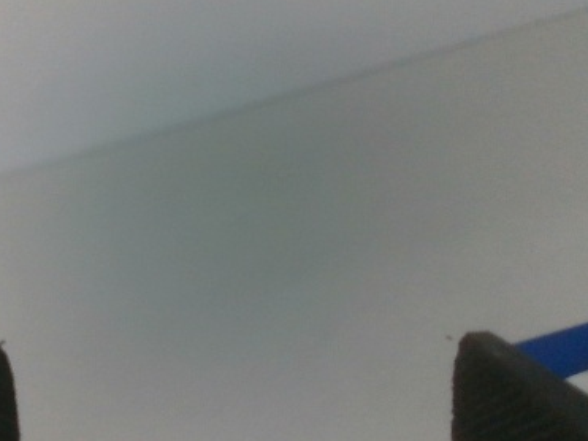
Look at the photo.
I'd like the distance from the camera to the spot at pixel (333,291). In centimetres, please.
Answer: 52.8 cm
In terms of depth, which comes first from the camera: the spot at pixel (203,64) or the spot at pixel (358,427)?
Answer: the spot at pixel (358,427)
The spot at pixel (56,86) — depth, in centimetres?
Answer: 57.7 cm
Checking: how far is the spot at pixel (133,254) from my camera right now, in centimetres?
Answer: 56.8 cm
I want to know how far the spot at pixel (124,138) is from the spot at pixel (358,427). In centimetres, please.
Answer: 34.0 cm
